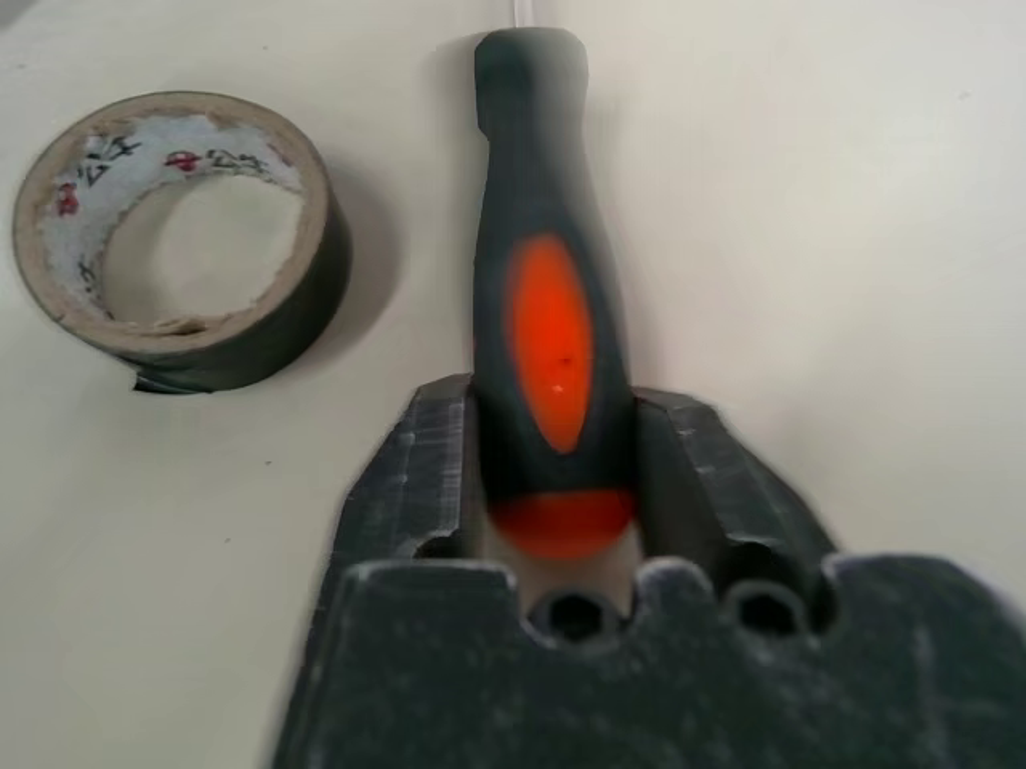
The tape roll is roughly 5.3 cm across.
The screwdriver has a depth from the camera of 9.3 cm.
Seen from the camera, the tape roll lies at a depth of 11.4 cm.
